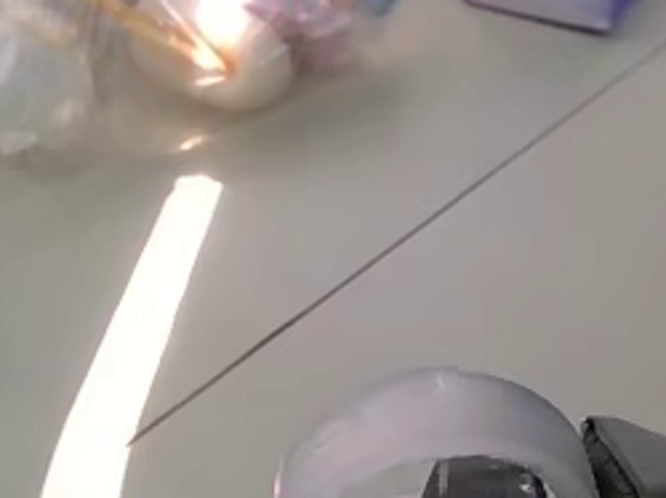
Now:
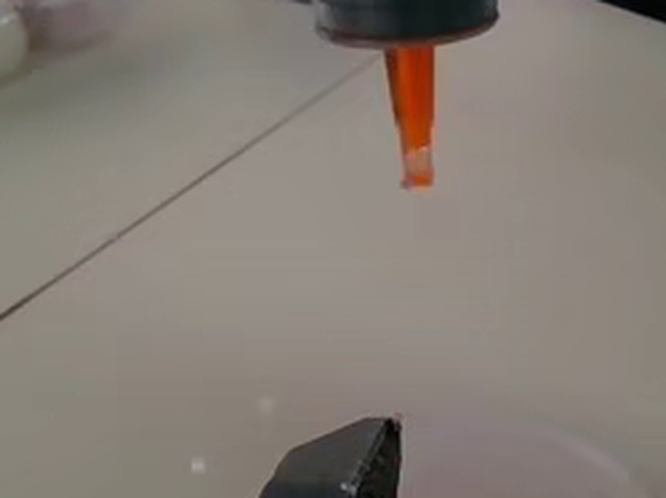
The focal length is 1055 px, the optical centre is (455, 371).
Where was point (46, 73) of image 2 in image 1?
[308, 97]
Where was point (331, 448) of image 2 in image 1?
on the gripper
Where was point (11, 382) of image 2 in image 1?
[278, 406]
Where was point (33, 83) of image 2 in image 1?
[295, 109]
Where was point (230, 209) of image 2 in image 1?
[475, 240]
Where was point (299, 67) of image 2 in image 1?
[541, 94]
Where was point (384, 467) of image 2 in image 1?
on the gripper
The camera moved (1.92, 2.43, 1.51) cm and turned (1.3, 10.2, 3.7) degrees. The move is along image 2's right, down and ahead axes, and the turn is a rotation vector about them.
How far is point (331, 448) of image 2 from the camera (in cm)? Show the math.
Match in image 1: it moves with the camera, so can't triangulate
Estimated depth ~ 8.7 cm
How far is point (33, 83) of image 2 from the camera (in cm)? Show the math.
Match in image 1: (295, 109)
Lens distortion: small
Without the rotation = (295, 109) rotated by (-1.3, -10.2, -3.7) degrees = (80, 140)
Shift in y = 140 - 83 = 57 px
Pixels from centre = 140 - 371 = -231 px
Depth = (focal length * move down - pixels from centre * move ahead) / shift = (1055 * 2.43 - (-231) * 1.51) / 57 = (2563.65 - (-348.81)) / 57 = 2912.46 / 57 = 51.1 cm
